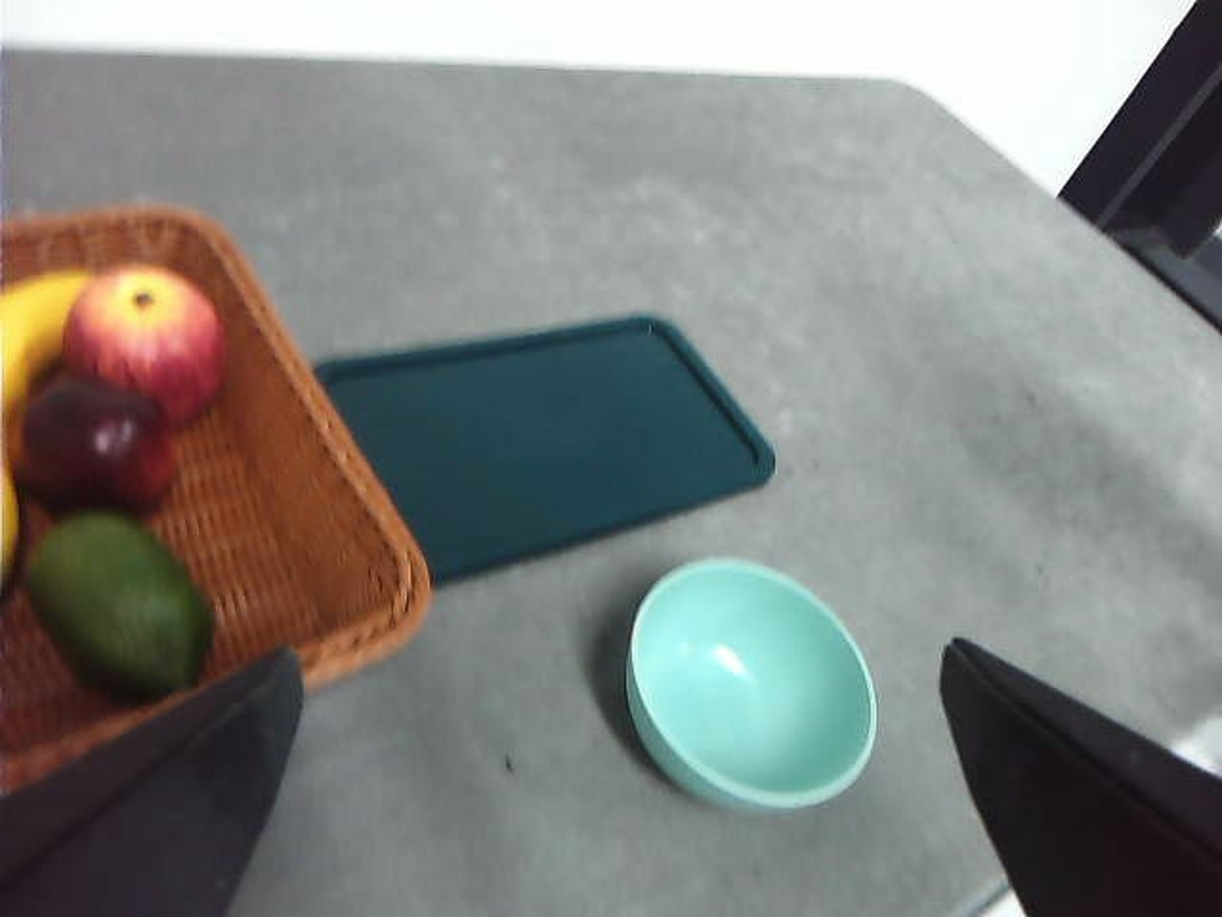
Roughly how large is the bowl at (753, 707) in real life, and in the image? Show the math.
Real span ≈ 11.9 cm
Edge pixels: (751, 564), (751, 809)
Apparent span = 809 − 564 = 245 px
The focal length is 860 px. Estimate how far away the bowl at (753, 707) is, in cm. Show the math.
Distance = focal length × real span ÷ apparent span = 860 × 11.9 ÷ 245 = 41.8 cm
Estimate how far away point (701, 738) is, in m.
0.422
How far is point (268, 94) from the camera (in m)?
0.691
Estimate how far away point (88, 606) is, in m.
0.324
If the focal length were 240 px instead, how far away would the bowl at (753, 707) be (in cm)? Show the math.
Distance = focal length × real span ÷ apparent span = 240 × 11.9 ÷ 245 = 11.7 cm
